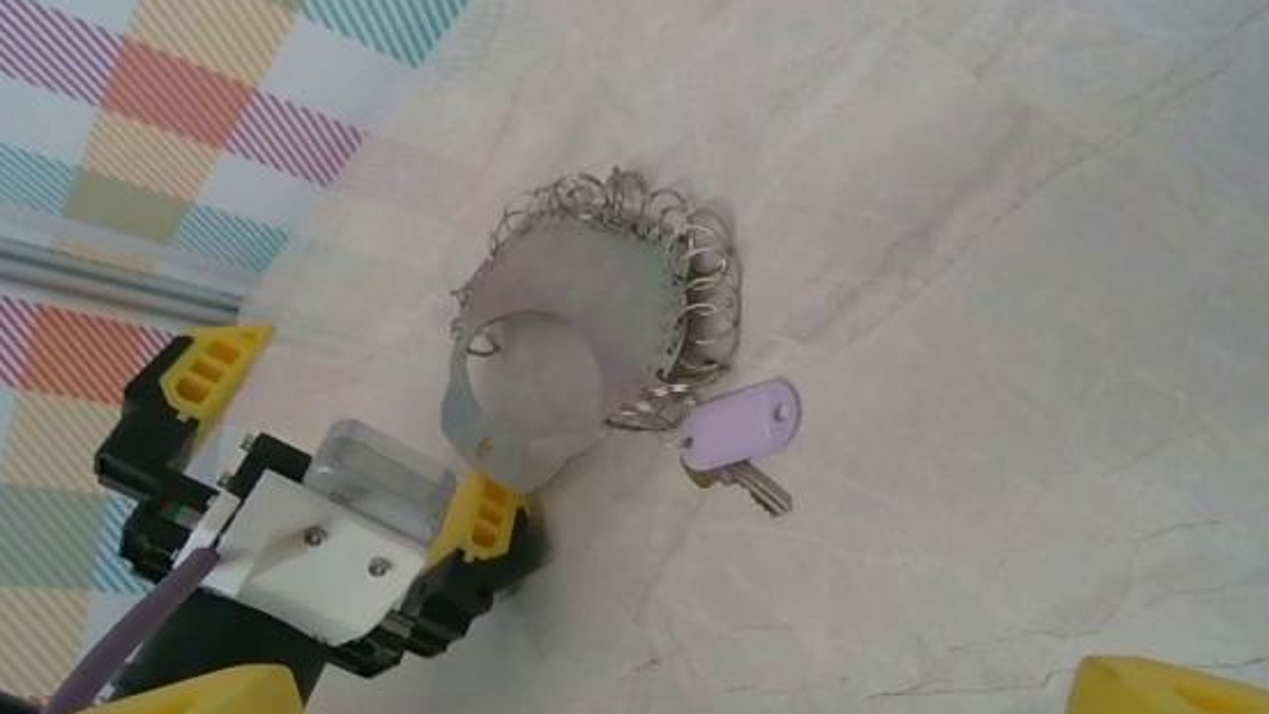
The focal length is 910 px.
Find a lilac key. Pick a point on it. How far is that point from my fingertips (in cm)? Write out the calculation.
Where the fingertips would meet: at (680, 708), depth ≈ 9.3 cm
Lilac key: at (751, 422), depth ≈ 28.9 cm
Ahead = object depth - fingertip depth = 28.9 - 9.3 = 19.6 cm
Right of the fingertips ≈ 2.6 cm
Down from the fingertips ≈ -1.7 cm
Total distance = √(ahead² + right² + down²) = √(19.6² + 2.6² + (-1.7)²) = 19.8 cm
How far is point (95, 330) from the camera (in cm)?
86.8
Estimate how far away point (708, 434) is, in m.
0.304
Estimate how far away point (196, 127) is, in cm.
69.9
